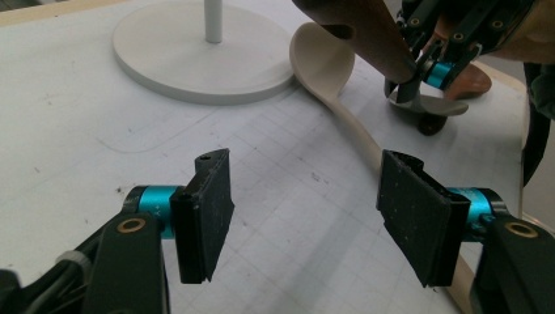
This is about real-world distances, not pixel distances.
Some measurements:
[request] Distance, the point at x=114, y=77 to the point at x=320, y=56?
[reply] 206mm
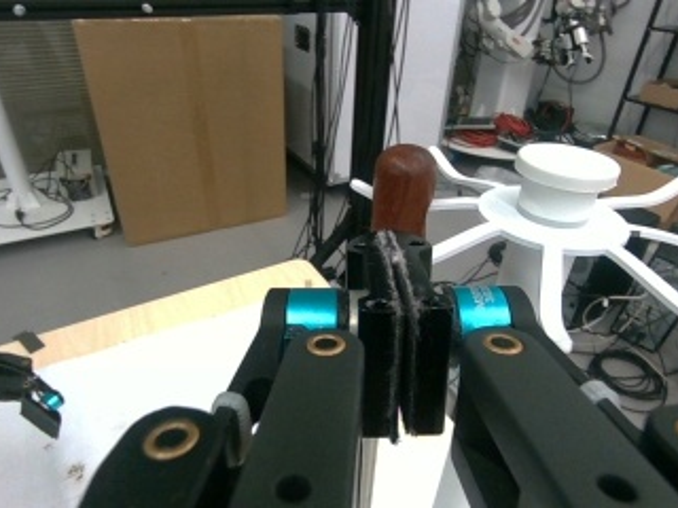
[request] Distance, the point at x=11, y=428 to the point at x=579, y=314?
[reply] 1619mm
